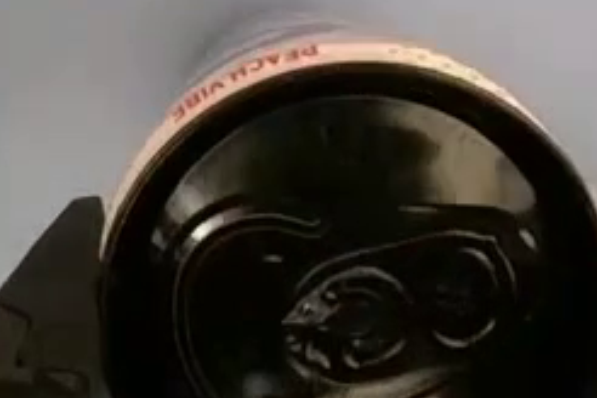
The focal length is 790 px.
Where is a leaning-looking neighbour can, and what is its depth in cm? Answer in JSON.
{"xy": [355, 292], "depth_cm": 8.9}
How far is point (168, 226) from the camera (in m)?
0.087
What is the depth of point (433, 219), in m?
0.088
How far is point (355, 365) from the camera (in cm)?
9.0
